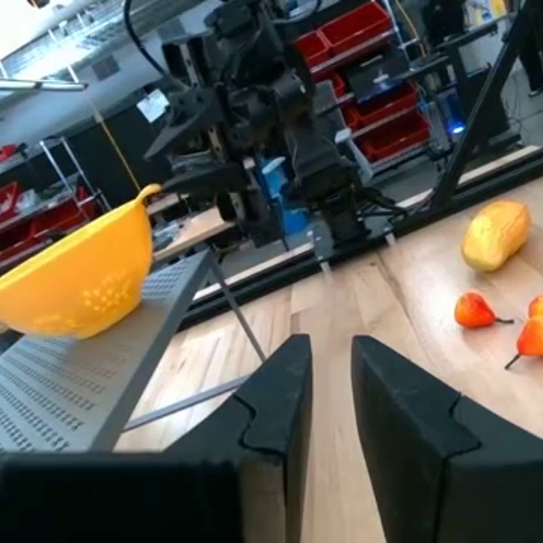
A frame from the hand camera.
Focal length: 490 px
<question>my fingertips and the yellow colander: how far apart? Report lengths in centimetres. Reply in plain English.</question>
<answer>The Euclidean distance from the gripper fingertips to the yellow colander is 28.7cm.</answer>
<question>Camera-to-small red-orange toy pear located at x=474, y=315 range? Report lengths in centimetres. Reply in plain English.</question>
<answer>By my estimate, the small red-orange toy pear located at x=474, y=315 is 43.8cm from the camera.</answer>
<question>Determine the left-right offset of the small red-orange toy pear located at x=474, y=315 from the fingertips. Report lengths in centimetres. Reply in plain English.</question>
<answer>Taken left-right from the claw, the small red-orange toy pear located at x=474, y=315 is located 15.5cm to the right.</answer>
